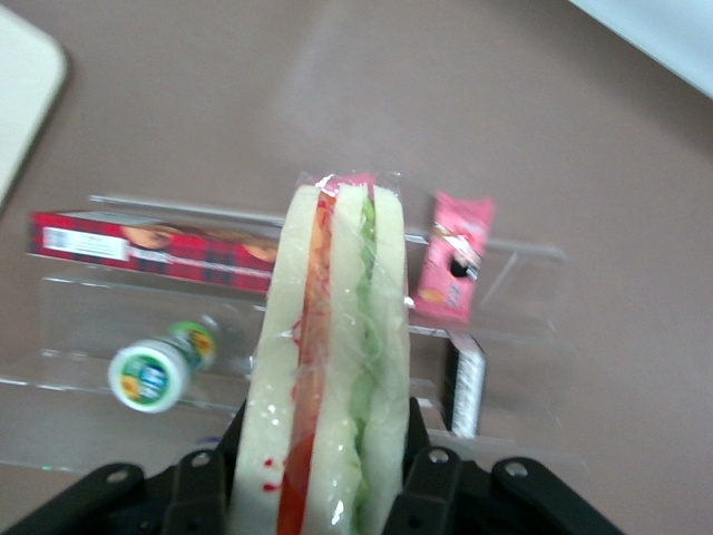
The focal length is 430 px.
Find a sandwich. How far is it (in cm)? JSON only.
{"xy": [320, 454], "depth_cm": 10.9}
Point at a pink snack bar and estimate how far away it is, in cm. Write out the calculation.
Position in the image: (461, 222)
Edge pixels: (440, 317), (465, 200)
Span in the image = sqrt((465 - 440)**2 + (317 - 200)**2) = 120 px
Physical span ~ 11.8 cm
Distance from the camera = focal length * physical span / span in the image = 430 * 11.8 / 120 = 42.3 cm
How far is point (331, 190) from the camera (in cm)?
18.9
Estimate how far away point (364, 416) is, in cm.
12.1
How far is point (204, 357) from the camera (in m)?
0.396
